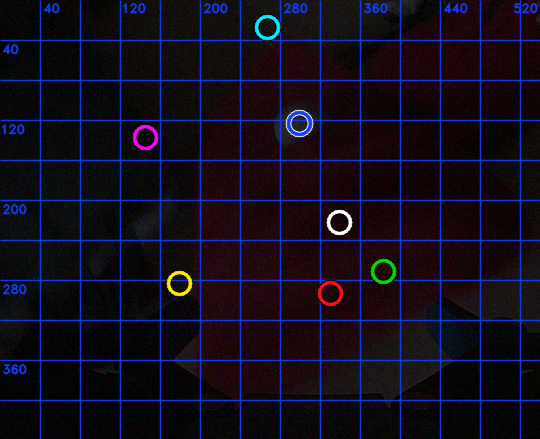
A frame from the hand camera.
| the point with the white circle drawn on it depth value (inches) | 6 |
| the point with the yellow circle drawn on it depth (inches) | 13 |
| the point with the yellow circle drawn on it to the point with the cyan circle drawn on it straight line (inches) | 13 |
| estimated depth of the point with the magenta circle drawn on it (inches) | 13 |
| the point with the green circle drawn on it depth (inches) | 5 |
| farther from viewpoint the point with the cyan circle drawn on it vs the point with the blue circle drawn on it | point with the cyan circle drawn on it |
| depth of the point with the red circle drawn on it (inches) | 5 |
